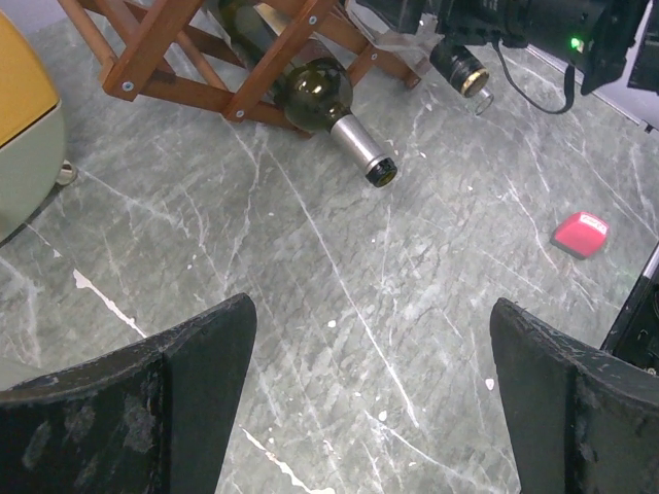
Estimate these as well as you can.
Q: Is the wine bottle located at (310,90) inside a full-height crop that spans from the image's right edge to the gripper?
A: no
B: yes
A: A
Q: If the wrist camera were remounted upside down, on which side of the wine bottle located at (310,90) would the gripper show up in its photos, left or right?
A: left
B: right
A: A
